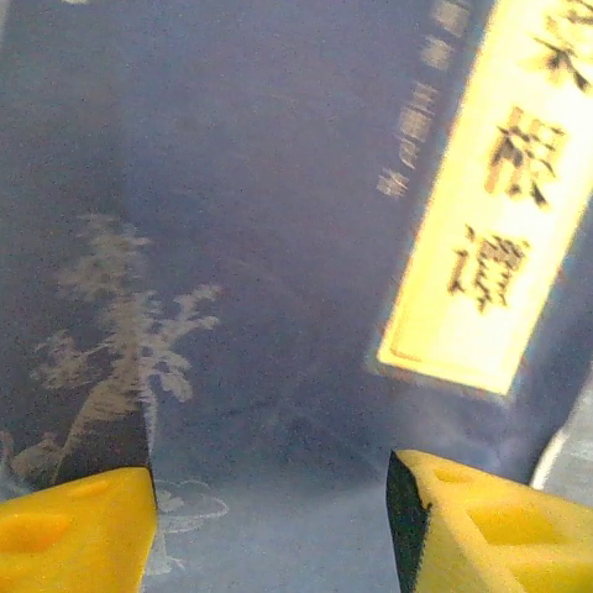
To point right at the blue book located at column 242, row 246, I need to shift 0.5 centimeters left and 4.3 centimeters up.
In the gripper's forward direction, the gap from the tips to the blue book located at column 242, row 246 measures 1.1 centimeters.
